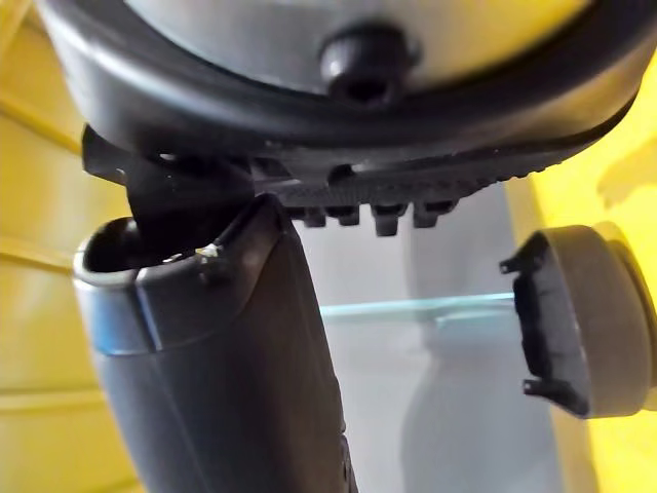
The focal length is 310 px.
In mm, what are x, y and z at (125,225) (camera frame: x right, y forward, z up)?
(-47, 69, 6)

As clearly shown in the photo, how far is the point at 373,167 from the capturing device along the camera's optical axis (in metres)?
0.071

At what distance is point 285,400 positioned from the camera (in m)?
0.065

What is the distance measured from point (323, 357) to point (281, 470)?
0.084ft

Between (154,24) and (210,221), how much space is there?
0.035m

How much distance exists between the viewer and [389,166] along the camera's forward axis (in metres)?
0.071

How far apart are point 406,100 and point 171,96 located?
40 millimetres

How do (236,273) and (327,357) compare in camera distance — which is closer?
(236,273)

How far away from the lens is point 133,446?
2.40 inches

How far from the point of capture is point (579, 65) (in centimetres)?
5.2

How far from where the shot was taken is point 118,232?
0.068 metres

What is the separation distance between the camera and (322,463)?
7.9 cm

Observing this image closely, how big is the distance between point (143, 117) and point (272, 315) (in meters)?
0.043

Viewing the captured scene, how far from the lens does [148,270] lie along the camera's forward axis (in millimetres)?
52

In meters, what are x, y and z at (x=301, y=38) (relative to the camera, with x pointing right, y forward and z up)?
(-0.005, 0.049, 0.033)

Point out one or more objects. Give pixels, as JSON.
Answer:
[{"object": "housing", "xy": [589, 318]}]

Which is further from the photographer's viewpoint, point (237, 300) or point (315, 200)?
point (315, 200)
